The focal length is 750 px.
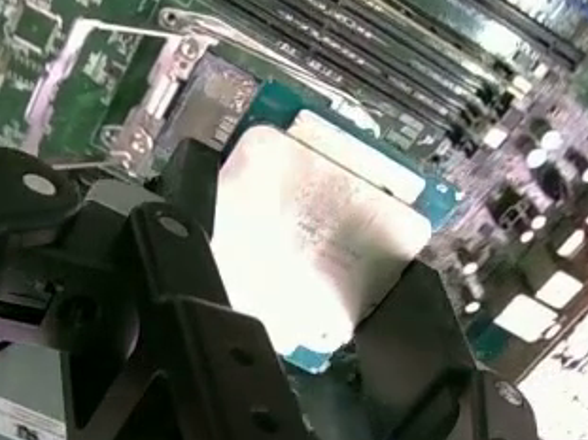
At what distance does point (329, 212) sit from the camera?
15.0cm

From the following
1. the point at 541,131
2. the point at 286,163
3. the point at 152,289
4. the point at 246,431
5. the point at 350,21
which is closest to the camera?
the point at 246,431

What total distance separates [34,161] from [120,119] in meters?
0.21

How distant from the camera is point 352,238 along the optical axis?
0.15 m

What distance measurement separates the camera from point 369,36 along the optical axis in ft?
1.00

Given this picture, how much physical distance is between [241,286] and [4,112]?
8.01 inches

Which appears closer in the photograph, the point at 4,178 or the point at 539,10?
the point at 4,178

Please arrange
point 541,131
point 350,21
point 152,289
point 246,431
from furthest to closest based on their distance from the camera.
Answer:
point 541,131 > point 350,21 > point 152,289 > point 246,431

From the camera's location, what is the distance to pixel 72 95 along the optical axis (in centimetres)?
31.3

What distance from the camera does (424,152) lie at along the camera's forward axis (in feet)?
1.08

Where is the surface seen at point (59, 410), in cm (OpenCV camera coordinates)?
(-8.7, 7.1, 26.8)

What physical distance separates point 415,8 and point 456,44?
0.02 m

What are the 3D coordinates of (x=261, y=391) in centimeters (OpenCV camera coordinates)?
(-0.4, 2.0, 8.4)

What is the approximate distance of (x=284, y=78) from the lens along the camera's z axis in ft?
1.02

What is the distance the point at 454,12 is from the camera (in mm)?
303

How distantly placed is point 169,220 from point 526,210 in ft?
0.85

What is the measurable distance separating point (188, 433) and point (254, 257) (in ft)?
0.25

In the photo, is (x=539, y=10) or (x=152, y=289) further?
(x=539, y=10)

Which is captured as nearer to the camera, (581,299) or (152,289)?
(152,289)

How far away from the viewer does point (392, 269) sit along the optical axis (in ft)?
0.51

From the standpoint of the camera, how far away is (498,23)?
12.01 inches

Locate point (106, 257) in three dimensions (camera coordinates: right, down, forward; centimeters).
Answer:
(-2.7, 0.6, 10.8)

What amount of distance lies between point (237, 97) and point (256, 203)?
6.80 inches
